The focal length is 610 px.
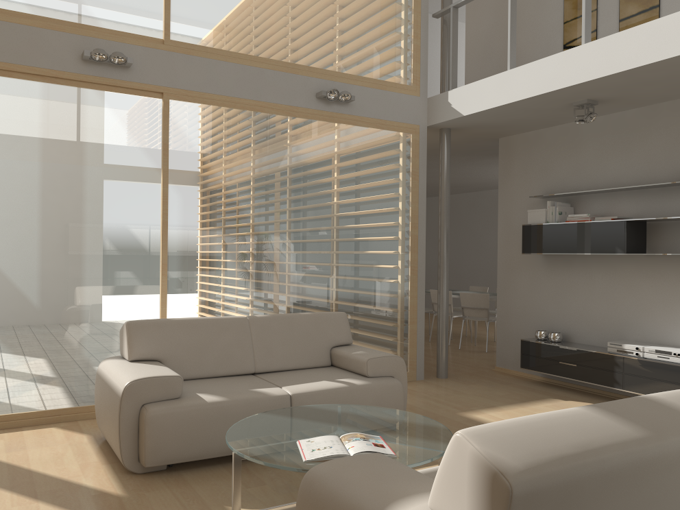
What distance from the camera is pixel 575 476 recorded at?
1.59m

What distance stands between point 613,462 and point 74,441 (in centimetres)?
372

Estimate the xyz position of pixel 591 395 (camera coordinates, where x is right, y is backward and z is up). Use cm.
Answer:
(241, -582, -135)

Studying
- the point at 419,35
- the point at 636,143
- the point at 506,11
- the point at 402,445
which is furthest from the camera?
the point at 506,11

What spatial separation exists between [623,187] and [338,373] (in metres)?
3.11

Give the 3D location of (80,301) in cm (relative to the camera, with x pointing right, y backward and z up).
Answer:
(-203, -478, -37)

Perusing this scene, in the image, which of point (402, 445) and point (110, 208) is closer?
point (402, 445)

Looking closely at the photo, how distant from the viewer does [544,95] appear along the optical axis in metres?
5.19

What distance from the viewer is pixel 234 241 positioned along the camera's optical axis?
5391 mm

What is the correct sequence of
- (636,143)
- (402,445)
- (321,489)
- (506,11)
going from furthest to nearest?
1. (506,11)
2. (636,143)
3. (402,445)
4. (321,489)

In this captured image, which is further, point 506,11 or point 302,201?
point 506,11

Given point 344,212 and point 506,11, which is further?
point 506,11

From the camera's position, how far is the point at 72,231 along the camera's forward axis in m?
4.75

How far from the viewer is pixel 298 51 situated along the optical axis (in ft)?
18.7

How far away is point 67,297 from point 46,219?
624 mm

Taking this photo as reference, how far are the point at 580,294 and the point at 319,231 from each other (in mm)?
2699

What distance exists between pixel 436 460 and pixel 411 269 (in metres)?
3.53

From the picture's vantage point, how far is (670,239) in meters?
5.28

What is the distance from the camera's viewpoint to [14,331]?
179 inches

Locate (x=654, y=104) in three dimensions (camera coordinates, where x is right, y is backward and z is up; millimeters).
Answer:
(2818, -5423, 1346)

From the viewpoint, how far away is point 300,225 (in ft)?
18.8

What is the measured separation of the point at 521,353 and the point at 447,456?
4.96 metres

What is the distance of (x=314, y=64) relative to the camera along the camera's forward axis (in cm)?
579
